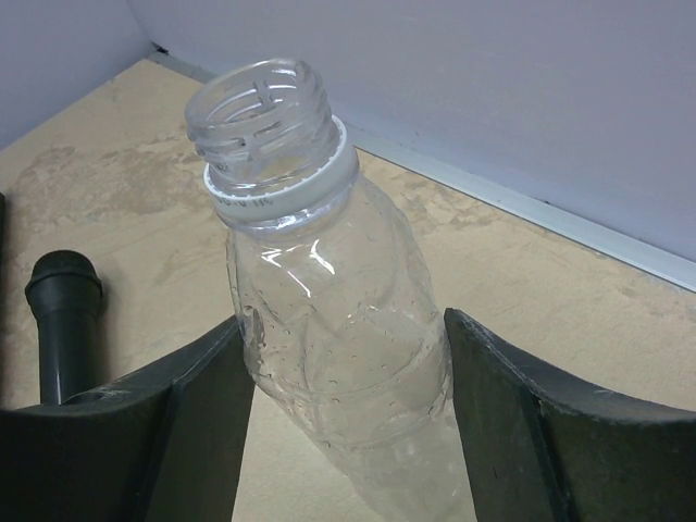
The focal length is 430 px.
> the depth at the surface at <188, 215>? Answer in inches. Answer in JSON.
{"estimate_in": 15.1}
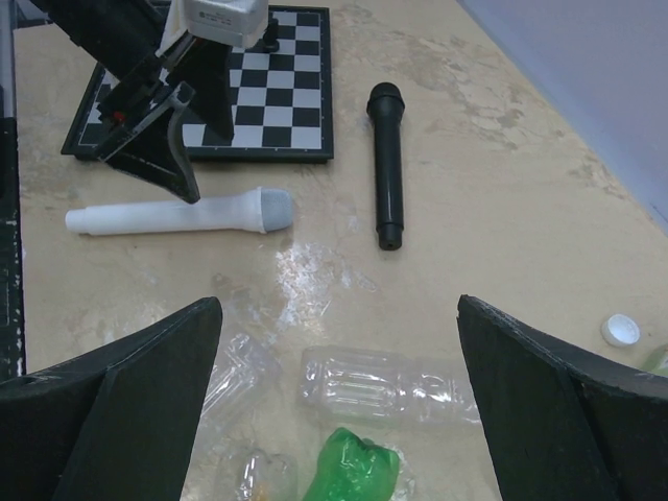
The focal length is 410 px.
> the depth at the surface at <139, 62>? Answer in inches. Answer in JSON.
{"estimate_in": 11.1}
